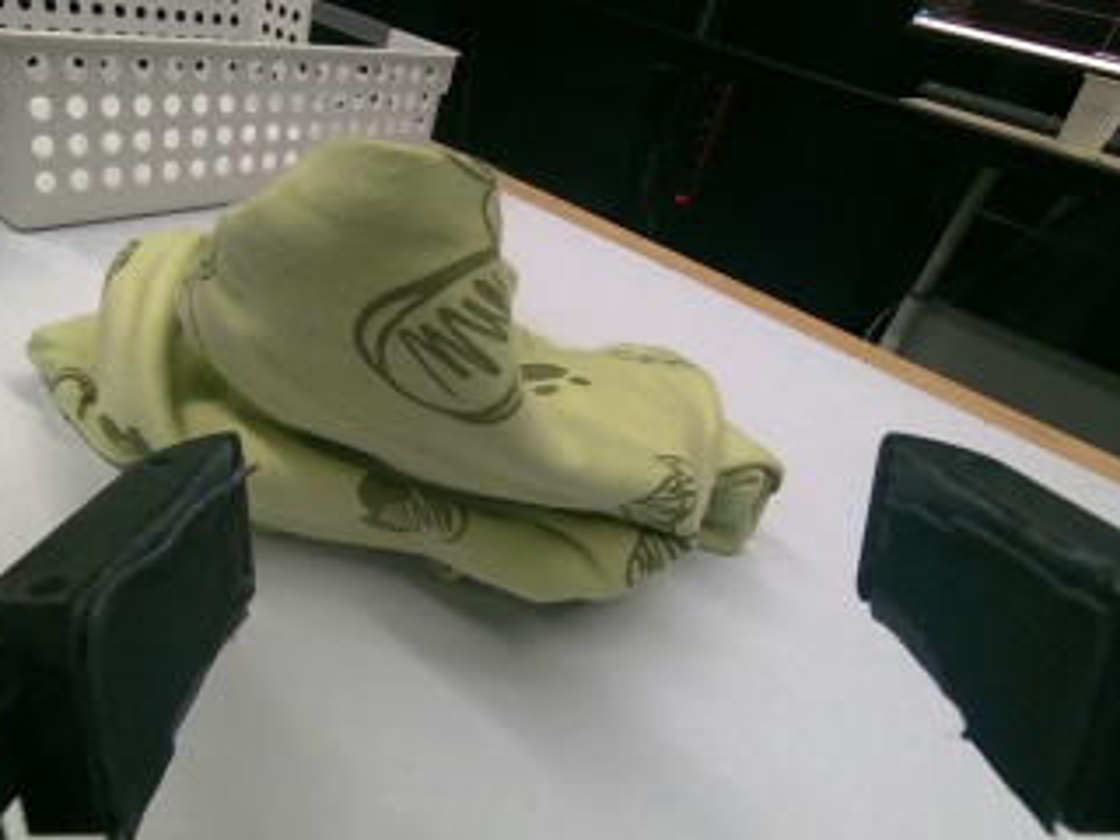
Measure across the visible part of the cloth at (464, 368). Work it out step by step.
Physical size ≈ 20.9 cm
Edge pixels: (109, 270), (767, 452)
Apparent size = √((767 - 109)² + (452 - 270)²) = 683 px
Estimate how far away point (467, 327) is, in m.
0.132
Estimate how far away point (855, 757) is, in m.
0.196
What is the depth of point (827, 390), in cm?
38.5
